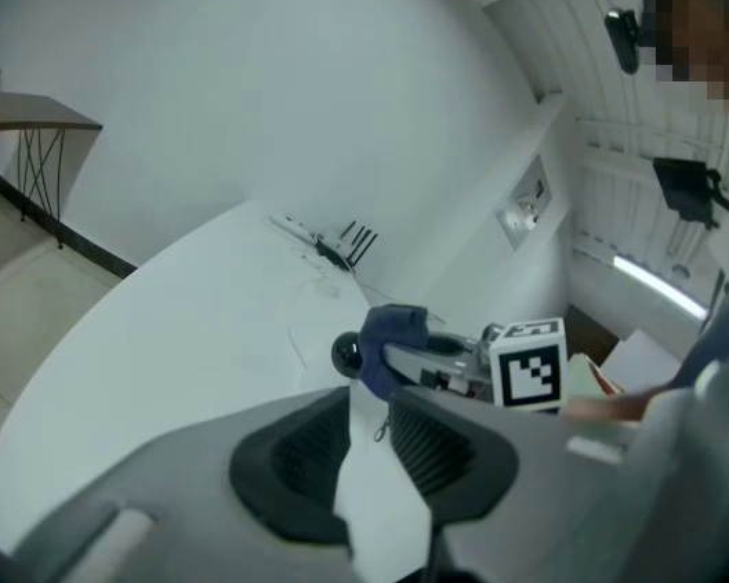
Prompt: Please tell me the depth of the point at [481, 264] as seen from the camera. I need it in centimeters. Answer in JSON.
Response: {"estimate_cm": 130.7}

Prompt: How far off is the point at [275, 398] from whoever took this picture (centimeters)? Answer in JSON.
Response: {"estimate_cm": 23.7}

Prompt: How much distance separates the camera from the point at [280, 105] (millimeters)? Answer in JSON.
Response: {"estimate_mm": 697}

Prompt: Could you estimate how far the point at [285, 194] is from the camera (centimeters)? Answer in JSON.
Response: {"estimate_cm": 92.5}

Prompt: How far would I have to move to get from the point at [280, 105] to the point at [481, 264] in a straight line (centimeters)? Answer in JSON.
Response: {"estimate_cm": 146.6}

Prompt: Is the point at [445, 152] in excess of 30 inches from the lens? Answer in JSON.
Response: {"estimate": true}

